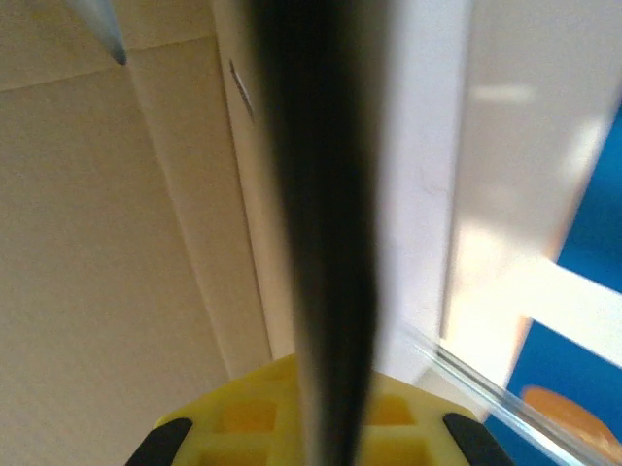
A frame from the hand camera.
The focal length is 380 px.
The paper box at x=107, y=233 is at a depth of 20.5 centimeters.
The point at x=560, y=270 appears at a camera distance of 47.3 centimeters.
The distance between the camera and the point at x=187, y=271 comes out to 25.3 centimeters.
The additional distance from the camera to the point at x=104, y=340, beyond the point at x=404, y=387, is 16.0 centimeters.
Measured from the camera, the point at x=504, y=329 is 62.3 centimeters away.
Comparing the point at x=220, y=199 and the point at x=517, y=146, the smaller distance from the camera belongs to the point at x=220, y=199.
